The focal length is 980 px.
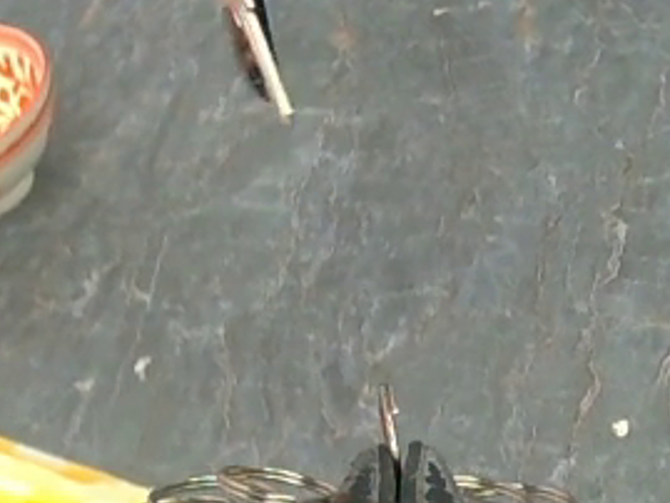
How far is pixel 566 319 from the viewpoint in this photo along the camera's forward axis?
0.396 meters

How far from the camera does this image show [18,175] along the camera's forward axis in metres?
0.486

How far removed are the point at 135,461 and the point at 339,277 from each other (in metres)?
0.118

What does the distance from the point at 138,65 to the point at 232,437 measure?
26.9 cm

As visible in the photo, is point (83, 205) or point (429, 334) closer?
point (429, 334)

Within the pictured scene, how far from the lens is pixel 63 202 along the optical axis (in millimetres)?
509

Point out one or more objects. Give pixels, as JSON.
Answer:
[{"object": "key", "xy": [245, 3]}]

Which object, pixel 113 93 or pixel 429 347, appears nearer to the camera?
pixel 429 347

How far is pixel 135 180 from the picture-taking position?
0.509 metres

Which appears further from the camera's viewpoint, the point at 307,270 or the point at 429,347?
the point at 307,270

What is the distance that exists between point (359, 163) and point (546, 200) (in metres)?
0.096

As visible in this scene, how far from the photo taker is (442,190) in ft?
1.516

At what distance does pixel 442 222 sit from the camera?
1.470 ft

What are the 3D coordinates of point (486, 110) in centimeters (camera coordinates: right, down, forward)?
(7.7, -7.0, 49.4)

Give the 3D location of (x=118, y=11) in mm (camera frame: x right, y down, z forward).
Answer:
(-131, -145, 624)

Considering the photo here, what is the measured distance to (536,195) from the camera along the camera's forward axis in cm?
44.7

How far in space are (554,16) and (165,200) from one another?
231mm

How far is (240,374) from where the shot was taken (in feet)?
1.349
